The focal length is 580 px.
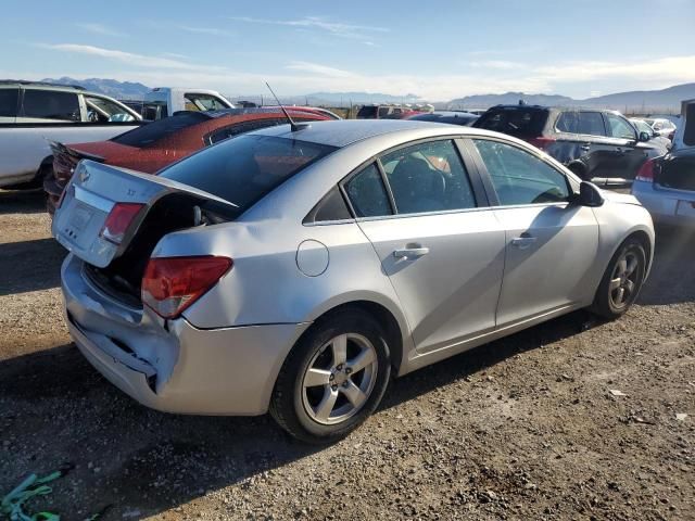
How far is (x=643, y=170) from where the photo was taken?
284 inches

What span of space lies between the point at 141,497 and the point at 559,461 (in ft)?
6.57

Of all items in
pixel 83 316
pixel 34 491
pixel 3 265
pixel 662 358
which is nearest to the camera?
pixel 34 491

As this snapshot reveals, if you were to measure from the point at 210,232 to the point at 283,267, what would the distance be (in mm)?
356

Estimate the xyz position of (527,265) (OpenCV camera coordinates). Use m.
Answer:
(1.14, 0.03, 3.69)

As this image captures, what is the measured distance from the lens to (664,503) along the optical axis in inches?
104

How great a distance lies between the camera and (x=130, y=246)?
3.04 meters

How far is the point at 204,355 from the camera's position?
2.48 meters

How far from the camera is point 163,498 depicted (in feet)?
8.43

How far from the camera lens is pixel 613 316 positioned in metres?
4.66

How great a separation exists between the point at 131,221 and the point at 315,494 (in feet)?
4.89

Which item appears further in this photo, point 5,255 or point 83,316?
point 5,255

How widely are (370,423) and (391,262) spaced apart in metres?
0.93

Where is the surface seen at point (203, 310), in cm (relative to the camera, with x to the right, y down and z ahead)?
(-60, 21, 243)

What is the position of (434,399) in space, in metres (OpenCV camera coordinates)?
(0.52, 0.84, 3.48)

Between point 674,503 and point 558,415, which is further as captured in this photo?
point 558,415

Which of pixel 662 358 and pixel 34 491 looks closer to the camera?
pixel 34 491

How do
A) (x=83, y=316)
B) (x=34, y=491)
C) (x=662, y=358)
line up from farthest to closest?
(x=662, y=358) → (x=83, y=316) → (x=34, y=491)

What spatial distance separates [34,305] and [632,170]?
10162mm

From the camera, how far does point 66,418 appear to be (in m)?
3.13

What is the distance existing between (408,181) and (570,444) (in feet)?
5.42

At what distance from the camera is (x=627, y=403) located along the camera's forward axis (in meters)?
3.50

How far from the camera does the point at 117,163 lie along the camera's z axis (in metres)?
5.59
